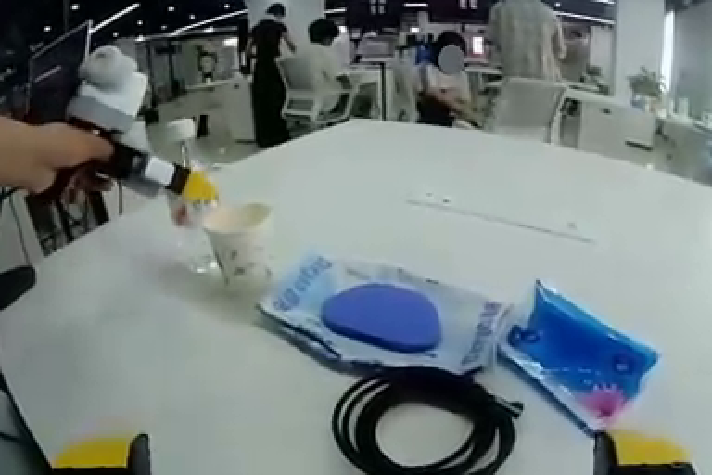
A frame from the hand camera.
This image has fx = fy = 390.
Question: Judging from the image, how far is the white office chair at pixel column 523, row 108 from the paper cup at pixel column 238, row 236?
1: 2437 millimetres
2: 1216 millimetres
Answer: 1

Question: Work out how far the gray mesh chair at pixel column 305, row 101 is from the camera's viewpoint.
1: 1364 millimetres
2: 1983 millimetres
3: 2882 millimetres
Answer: 3

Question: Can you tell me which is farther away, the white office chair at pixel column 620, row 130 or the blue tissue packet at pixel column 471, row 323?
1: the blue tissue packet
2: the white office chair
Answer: 2

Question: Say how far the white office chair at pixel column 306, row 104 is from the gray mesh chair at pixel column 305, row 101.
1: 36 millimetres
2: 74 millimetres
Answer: 1

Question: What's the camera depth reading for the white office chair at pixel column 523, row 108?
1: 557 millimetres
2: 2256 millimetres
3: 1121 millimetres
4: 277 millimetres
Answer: 2

